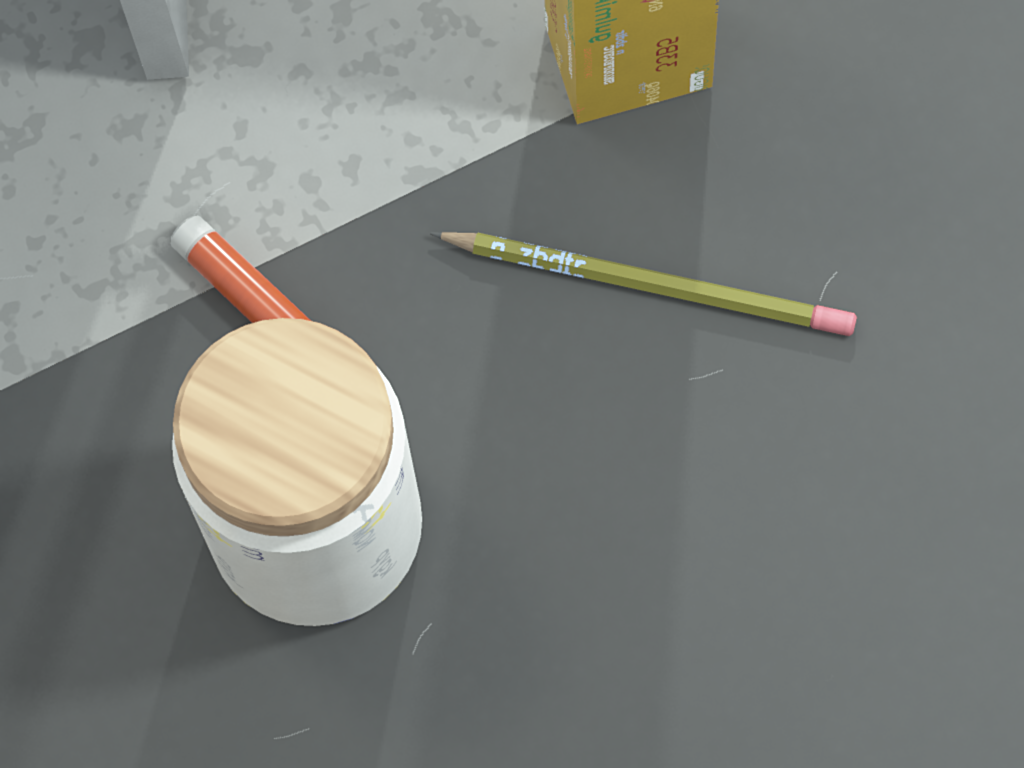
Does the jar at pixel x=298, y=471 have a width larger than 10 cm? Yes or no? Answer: No.
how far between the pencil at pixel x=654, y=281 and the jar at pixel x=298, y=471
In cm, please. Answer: 17.3
